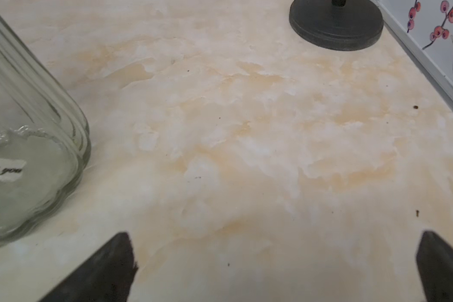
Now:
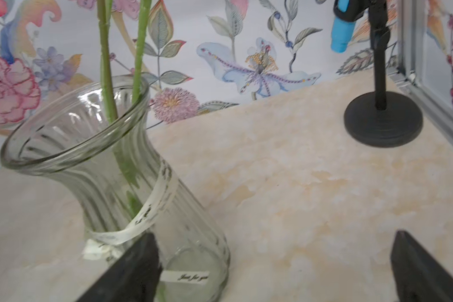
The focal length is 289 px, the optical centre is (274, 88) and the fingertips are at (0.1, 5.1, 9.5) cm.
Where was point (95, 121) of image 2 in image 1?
out of view
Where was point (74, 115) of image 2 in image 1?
out of view
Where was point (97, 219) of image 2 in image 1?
out of view
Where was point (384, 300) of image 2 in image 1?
[311, 222]
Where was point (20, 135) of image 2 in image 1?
out of view
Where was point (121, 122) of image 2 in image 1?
out of view
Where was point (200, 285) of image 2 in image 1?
[1, 181]
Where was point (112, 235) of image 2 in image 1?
out of view
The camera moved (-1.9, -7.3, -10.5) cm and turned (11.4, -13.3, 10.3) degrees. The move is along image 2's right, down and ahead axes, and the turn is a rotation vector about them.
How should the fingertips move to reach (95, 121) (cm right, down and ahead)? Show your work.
Same point in image 1: out of view, so can't triangulate
Depth ≈ 23.4 cm
Right of the camera ≈ -14.5 cm
Down from the camera ≈ 2.5 cm
Offset = (right, down, depth) − fingertips = (-14.5, 2.5, 23.4) − (0.1, 5.1, 9.5) = (-14.6, -2.6, 13.9) cm
Between the fingers? no
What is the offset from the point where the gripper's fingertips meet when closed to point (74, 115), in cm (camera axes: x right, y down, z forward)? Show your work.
Same point in image 1: out of view, so can't triangulate
Depth ≈ 23.2 cm
Right of the camera ≈ -16.0 cm
Down from the camera ≈ 2.0 cm
Offset = (right, down, depth) − fingertips = (-16.0, 2.0, 23.2) − (0.1, 5.1, 9.5) = (-16.1, -3.1, 13.7) cm
Between the fingers? no
